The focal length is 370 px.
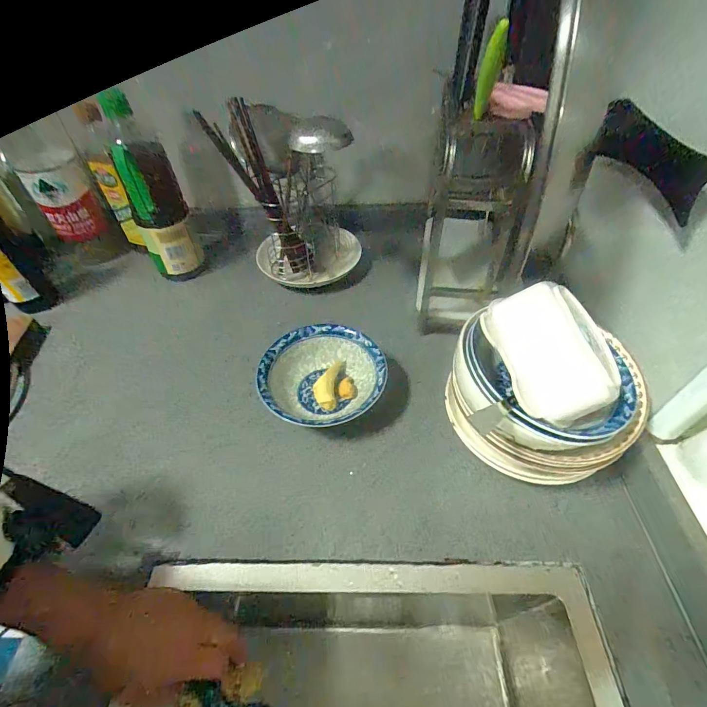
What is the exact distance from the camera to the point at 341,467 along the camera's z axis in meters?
0.427

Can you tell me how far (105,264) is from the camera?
26.94 inches

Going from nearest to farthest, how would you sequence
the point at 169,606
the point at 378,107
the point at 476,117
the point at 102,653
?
1. the point at 102,653
2. the point at 169,606
3. the point at 476,117
4. the point at 378,107

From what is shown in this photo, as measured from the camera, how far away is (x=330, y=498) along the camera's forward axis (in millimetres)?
407

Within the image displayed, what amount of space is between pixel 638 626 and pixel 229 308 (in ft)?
2.167

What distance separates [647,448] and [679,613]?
0.462ft

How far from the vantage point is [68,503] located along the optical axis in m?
0.310

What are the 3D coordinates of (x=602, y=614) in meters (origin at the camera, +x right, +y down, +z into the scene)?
(0.222, 0.233, 0.334)

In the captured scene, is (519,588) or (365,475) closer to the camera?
(519,588)

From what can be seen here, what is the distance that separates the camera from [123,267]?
68.4cm

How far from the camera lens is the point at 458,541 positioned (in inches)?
14.56

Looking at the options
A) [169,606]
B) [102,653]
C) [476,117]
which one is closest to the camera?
[102,653]

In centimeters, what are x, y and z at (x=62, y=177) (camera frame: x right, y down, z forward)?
(-46.8, -28.3, 60.3)

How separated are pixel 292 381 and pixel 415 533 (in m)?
0.231

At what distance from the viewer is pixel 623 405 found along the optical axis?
1.099 feet

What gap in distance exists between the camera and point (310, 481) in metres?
0.419

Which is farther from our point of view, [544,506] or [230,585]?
[544,506]

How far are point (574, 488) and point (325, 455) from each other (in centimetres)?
27.1

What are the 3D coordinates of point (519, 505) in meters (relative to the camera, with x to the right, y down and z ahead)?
(0.174, 0.159, 0.393)

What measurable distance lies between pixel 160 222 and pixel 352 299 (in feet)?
1.069

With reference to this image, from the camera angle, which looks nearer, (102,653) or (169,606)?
(102,653)

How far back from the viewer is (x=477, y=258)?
623 millimetres

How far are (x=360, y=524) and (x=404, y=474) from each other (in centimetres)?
7.4
